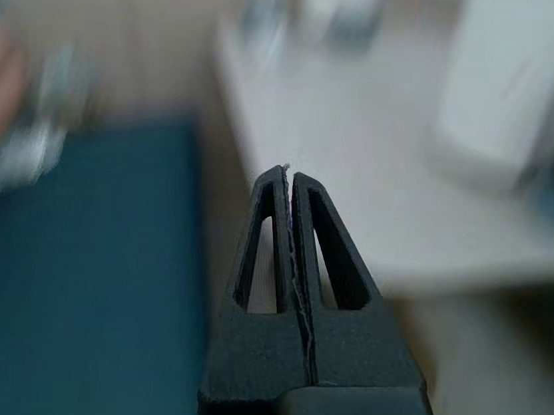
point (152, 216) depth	39 in.
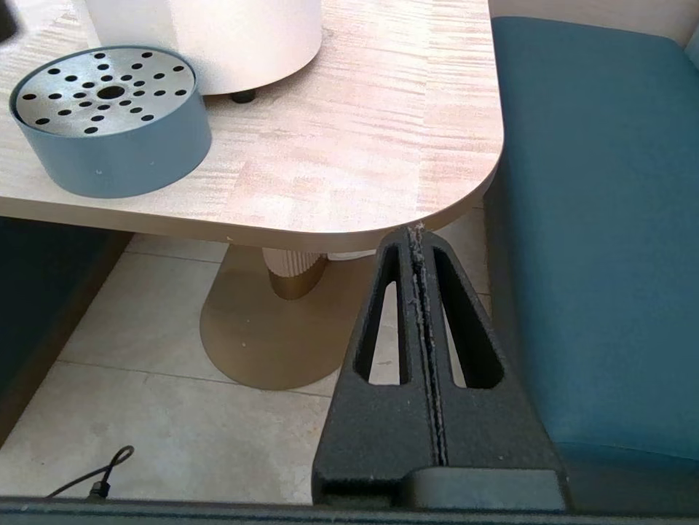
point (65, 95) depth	13 in.
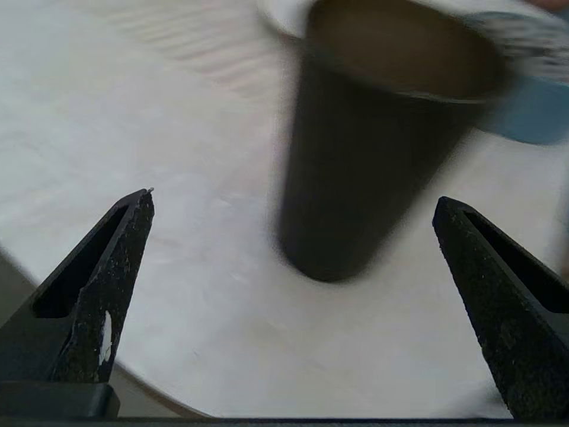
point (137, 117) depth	11 in.
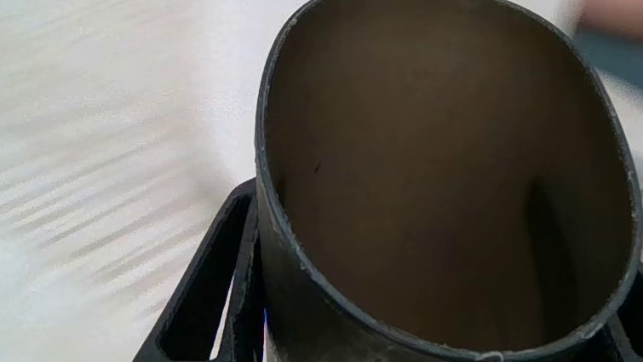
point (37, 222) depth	14 in.
